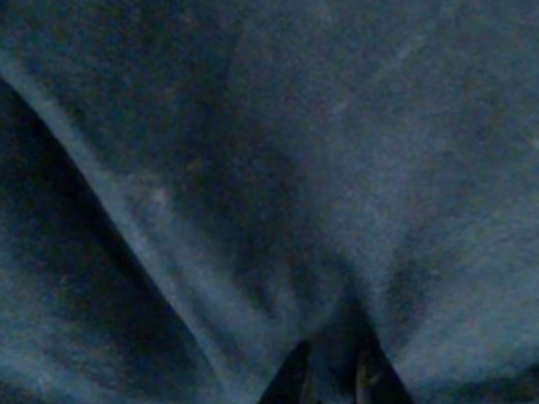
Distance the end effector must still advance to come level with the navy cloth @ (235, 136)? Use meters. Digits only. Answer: 0.012
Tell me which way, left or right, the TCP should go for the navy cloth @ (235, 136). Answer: left
